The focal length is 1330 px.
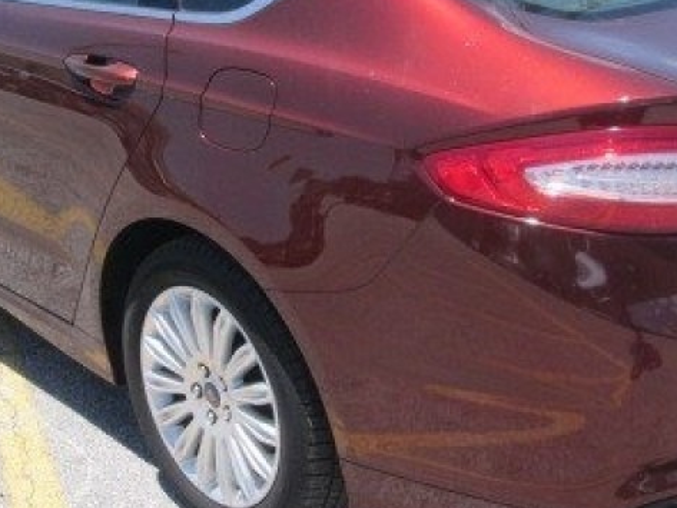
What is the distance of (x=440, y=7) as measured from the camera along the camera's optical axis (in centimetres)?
257

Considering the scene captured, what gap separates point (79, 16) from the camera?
10.7ft

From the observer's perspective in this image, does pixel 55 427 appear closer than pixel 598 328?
No

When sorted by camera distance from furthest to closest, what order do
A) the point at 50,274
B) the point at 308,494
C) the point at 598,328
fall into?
the point at 50,274
the point at 308,494
the point at 598,328

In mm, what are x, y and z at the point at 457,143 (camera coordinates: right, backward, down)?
(216, -2416, -201)

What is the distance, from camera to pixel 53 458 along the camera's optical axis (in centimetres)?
364

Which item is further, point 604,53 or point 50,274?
point 50,274

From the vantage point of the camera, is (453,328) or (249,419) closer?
(453,328)

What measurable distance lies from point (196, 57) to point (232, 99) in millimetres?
164

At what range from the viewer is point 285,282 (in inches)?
107

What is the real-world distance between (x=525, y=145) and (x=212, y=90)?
2.60ft

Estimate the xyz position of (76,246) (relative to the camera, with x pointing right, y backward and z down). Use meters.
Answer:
(-0.66, -3.35, -0.02)

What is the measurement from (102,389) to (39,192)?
845mm

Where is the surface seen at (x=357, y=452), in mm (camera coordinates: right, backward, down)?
(38, -2752, 408)

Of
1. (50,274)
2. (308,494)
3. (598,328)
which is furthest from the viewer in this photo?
(50,274)

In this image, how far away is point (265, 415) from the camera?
299 cm

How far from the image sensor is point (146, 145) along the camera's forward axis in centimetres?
299

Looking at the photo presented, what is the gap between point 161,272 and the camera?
3.10 meters

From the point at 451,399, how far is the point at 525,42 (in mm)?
688

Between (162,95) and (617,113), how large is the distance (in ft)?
3.61

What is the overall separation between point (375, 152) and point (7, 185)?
1.41 metres

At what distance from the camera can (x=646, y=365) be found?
2315 mm

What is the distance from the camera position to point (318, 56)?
8.75 feet
